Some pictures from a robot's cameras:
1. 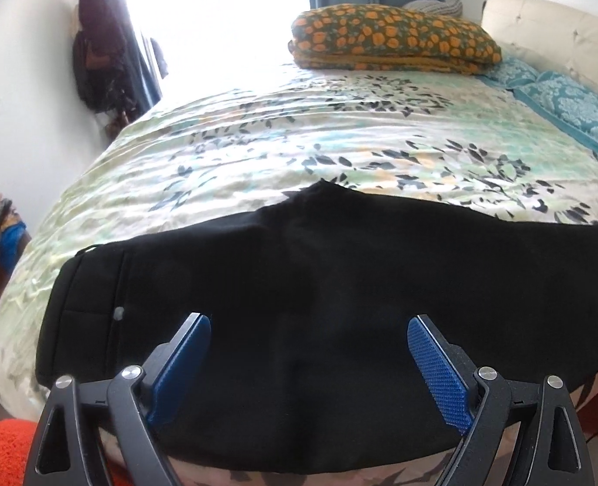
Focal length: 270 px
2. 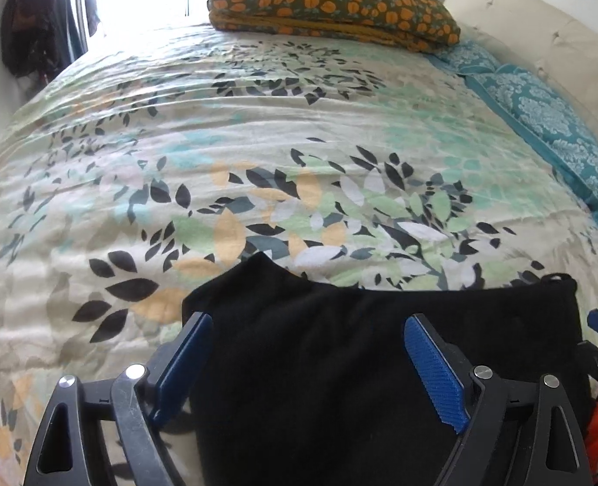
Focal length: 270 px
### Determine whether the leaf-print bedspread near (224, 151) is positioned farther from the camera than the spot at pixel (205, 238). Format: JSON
{"answer": true}

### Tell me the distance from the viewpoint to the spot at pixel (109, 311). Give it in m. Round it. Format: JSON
{"answer_m": 0.16}

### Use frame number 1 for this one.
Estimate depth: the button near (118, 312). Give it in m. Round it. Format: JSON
{"answer_m": 0.17}

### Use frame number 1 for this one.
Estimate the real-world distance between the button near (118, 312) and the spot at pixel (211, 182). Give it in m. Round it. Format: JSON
{"answer_m": 0.24}

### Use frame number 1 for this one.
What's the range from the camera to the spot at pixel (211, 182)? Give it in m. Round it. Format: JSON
{"answer_m": 0.37}

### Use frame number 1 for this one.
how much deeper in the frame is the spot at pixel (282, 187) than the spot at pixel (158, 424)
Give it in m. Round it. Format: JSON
{"answer_m": 0.28}

